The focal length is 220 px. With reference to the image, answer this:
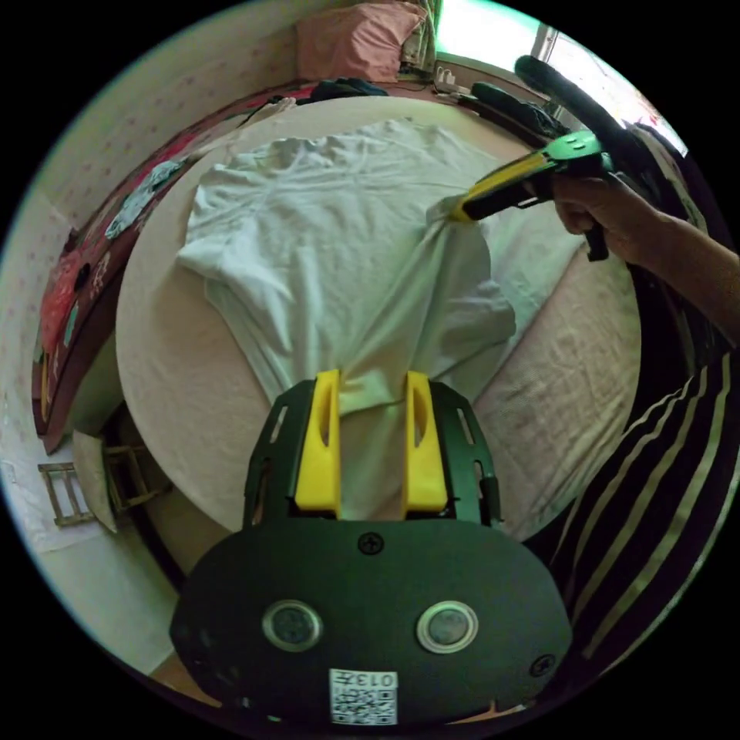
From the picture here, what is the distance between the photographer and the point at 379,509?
0.143 meters

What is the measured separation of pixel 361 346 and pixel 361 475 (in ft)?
0.307

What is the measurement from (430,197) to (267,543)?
0.298m

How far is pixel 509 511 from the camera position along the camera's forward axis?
14.6 centimetres

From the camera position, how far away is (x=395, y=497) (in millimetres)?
144

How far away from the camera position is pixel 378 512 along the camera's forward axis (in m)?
0.143

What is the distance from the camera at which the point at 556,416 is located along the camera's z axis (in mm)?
159

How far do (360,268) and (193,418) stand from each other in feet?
0.649

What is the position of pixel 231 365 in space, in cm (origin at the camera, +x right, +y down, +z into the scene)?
(-11.9, -0.8, 15.7)

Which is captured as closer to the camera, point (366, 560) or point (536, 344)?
point (366, 560)

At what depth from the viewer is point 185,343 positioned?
15.8 centimetres

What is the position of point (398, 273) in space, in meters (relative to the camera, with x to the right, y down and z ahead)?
(0.019, -0.085, 0.168)

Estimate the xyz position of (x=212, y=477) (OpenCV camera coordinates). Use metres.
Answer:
(-0.140, 0.088, 0.143)

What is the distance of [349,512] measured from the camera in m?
0.140

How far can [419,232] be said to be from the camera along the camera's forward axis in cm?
17.7

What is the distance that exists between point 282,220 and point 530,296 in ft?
0.855

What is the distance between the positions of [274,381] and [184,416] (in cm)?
10.2

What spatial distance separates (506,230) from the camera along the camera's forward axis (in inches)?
7.15

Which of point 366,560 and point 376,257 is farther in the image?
point 376,257

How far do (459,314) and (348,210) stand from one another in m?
0.155
